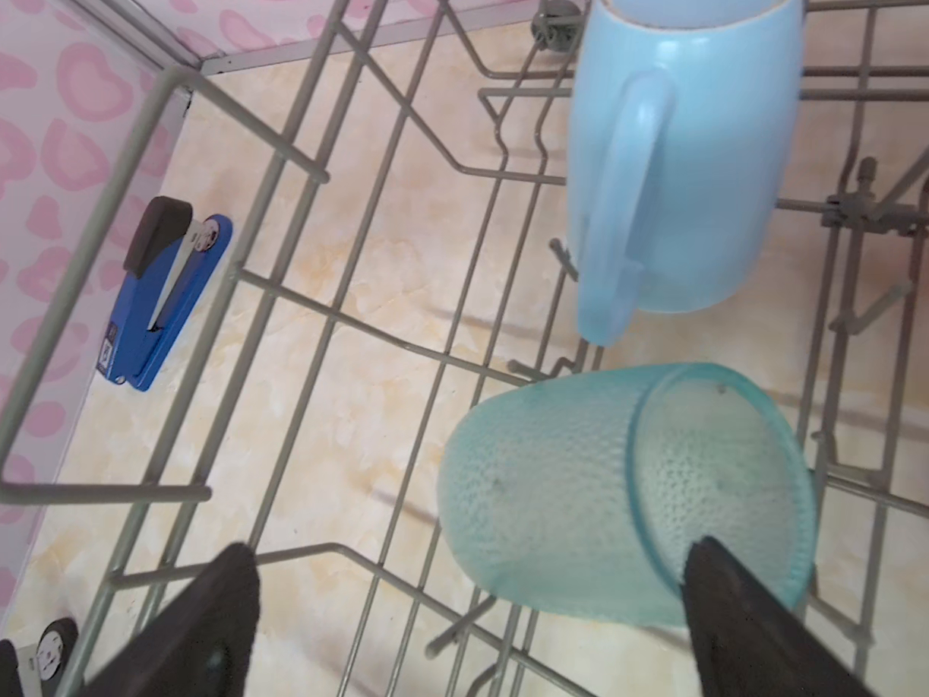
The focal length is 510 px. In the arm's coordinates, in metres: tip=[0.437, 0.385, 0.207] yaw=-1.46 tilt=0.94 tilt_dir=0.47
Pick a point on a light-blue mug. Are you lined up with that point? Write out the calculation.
Light-blue mug: pixel (689, 71)
Going straight down, the gripper lands at: (623, 529)
Error right in the image ≈ 0.056 m
Error up in the image ≈ 0.118 m
Image right, in the arm's axes = (cos(yaw), sin(yaw)) = (cos(-1.46), sin(-1.46)) = (0.111, -0.994)
Image up, in the arm's axes = (-sin(yaw), cos(yaw)) = (0.994, 0.111)
Move = error right × image right + error up × image up = 0.056 × (0.111, -0.994) + 0.118 × (0.994, 0.111) = (0.124, -0.043) m
Target = tip + move = (0.437, 0.385) + (0.124, -0.043) = (0.561, 0.342) m
Distance to move = √(0.124² + (-0.043)²) = 0.131 m
Lined up (within 0.02 m)? 0.131 ≥ 0.02, so no
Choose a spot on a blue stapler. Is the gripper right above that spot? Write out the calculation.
Blue stapler: pixel (177, 248)
Going straight down, the gripper lands at: (623, 529)
Error right in the image ≈ -0.328 m
Error up in the image ≈ 0.196 m
Image right, in the arm's axes = (cos(yaw), sin(yaw)) = (cos(-1.46), sin(-1.46)) = (0.111, -0.994)
Image up, in the arm's axes = (-sin(yaw), cos(yaw)) = (0.994, 0.111)
Move = error right × image right + error up × image up = -0.328 × (0.111, -0.994) + 0.196 × (0.994, 0.111) = (0.158, 0.348) m
Target = tip + move = (0.437, 0.385) + (0.158, 0.348) = (0.595, 0.733) m
Distance to move = √(0.158² + 0.348²) = 0.382 m
Lined up (within 0.02 m)? 0.382 ≥ 0.02, so no
